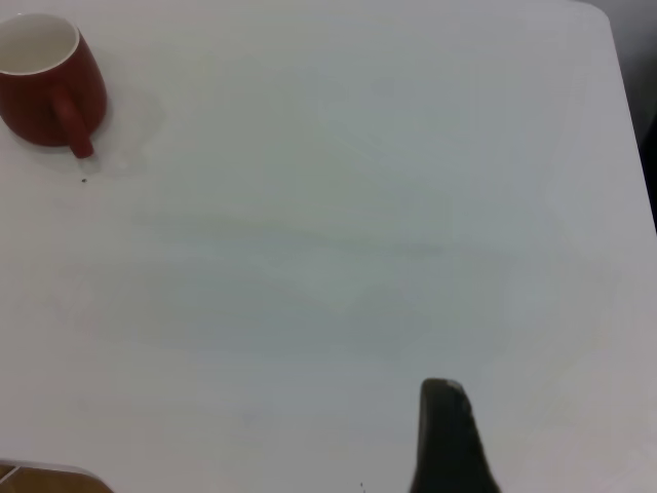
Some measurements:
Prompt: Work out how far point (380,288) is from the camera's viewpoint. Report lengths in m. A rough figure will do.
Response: Close to 0.52 m.

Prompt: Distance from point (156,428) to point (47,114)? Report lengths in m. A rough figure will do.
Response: Just about 0.28 m.

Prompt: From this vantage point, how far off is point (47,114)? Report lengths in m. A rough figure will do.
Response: That's 0.53 m.

